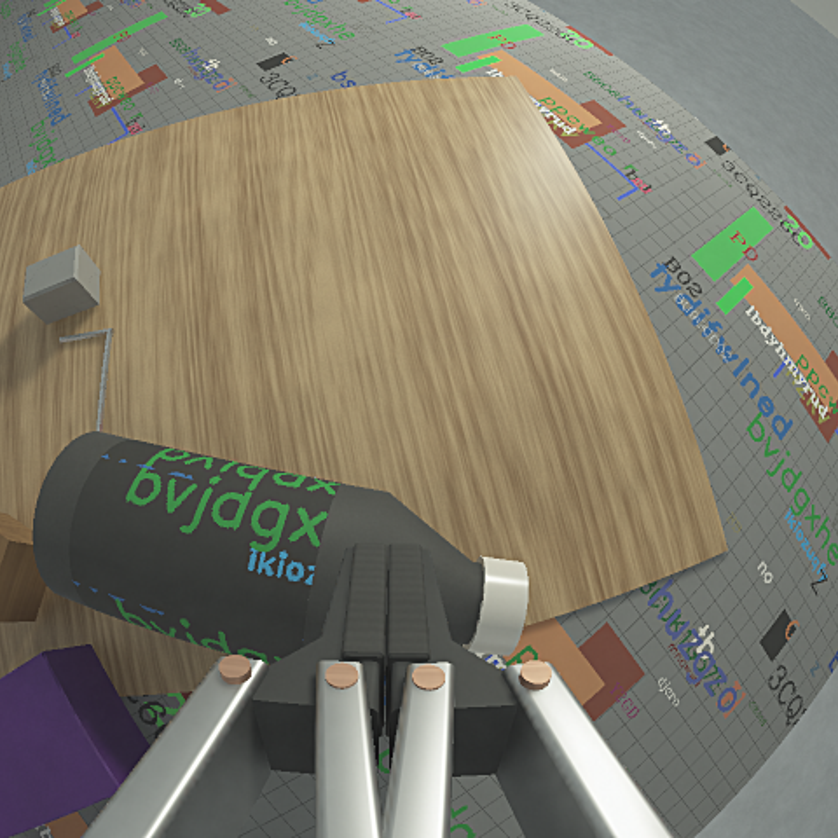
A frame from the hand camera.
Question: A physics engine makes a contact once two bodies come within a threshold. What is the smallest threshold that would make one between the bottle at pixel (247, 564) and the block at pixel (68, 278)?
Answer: 3.2 in.

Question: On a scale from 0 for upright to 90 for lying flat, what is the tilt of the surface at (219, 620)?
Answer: 55 degrees.

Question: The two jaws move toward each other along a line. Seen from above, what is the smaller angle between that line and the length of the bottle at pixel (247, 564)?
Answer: 9 degrees.

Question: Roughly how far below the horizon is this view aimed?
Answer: 72 degrees.

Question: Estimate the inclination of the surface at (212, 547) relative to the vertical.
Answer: 86 degrees.

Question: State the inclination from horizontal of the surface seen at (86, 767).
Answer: 0 degrees.

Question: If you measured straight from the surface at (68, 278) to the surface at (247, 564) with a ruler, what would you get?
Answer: 6.2 in.

